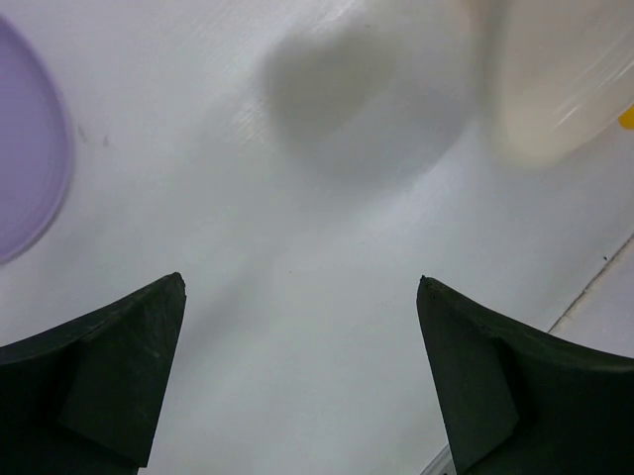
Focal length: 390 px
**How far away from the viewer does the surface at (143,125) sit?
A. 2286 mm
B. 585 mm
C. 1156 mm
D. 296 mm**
D.

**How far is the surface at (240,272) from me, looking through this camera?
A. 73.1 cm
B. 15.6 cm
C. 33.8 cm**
C.

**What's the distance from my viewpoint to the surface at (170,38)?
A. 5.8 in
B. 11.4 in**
B.

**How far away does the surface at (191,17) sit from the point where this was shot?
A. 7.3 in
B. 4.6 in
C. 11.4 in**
C.

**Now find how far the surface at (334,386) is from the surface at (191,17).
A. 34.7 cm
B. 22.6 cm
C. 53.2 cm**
A.

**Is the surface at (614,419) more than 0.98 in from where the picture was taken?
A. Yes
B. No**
A.

